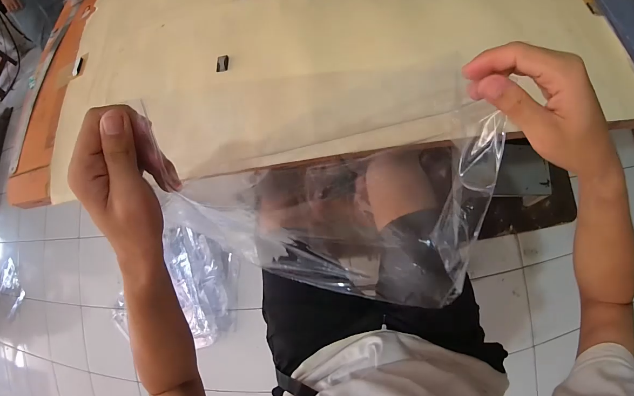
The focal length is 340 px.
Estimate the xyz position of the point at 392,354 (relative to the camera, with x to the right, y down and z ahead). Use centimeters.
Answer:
(10.1, 22.5, 43.2)

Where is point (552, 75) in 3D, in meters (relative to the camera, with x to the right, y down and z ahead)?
(0.147, -0.077, 0.163)

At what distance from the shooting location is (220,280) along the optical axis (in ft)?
3.789

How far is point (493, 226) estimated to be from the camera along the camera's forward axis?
1.025 meters

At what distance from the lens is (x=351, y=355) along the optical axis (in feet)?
1.544

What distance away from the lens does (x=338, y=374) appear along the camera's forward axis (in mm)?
453

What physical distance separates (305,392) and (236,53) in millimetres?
476

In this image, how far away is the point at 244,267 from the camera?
4.108 ft

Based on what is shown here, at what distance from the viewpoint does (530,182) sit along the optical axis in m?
1.001

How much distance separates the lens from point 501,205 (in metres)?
1.041

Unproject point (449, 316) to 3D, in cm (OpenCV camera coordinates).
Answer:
(20.8, 19.4, 48.6)

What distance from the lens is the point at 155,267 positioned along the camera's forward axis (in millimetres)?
238

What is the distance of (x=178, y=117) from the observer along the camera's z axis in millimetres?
374
